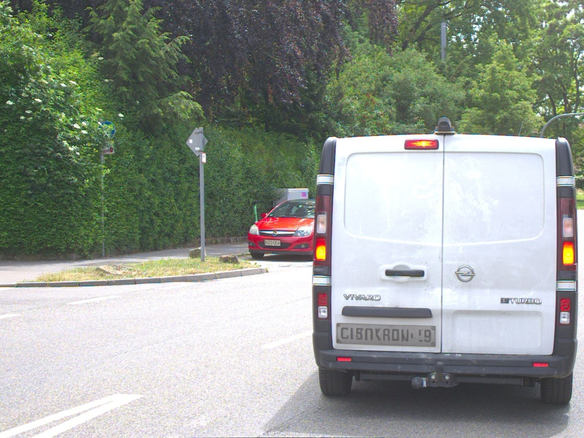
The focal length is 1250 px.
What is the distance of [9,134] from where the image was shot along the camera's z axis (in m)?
26.3

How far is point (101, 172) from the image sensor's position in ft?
89.9

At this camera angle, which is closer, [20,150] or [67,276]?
[67,276]

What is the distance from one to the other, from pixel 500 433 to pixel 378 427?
2.63ft

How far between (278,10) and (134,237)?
7766 mm

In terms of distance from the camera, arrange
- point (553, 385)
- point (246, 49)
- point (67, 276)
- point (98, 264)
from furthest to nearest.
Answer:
point (246, 49)
point (98, 264)
point (67, 276)
point (553, 385)

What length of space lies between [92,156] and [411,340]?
19529mm

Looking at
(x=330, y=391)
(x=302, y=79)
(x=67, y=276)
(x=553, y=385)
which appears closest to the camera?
(x=553, y=385)

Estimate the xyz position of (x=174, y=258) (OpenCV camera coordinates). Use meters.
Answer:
(-2.67, 0.88, 28.39)

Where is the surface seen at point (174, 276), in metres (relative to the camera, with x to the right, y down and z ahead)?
(-2.13, 1.04, 22.61)

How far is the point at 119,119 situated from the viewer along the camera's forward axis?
28.6m

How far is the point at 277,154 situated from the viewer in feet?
123

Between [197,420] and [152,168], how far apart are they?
21718 millimetres

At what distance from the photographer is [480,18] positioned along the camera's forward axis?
59.3 metres

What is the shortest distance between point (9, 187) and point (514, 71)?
89.1ft

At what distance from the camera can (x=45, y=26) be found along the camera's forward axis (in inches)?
1130

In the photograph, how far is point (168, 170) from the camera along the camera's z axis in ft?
99.7

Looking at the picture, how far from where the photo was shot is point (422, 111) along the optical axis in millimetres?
47844

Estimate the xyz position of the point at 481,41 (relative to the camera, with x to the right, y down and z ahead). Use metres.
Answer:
(8.94, -8.30, 58.97)

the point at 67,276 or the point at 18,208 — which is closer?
the point at 67,276

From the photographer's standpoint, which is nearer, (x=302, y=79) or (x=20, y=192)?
(x=20, y=192)

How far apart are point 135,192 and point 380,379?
20.9 m

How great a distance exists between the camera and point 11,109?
26410mm
